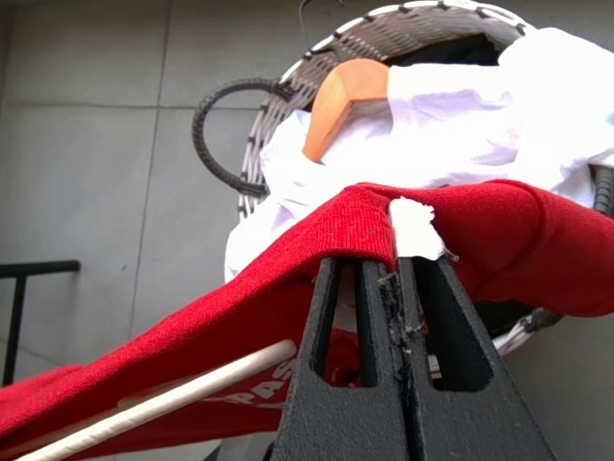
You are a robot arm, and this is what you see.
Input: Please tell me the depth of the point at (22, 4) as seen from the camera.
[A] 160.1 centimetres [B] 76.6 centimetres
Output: A
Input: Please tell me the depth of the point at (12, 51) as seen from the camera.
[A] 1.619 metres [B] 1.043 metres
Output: A
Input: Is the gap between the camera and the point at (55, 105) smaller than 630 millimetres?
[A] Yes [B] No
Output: B
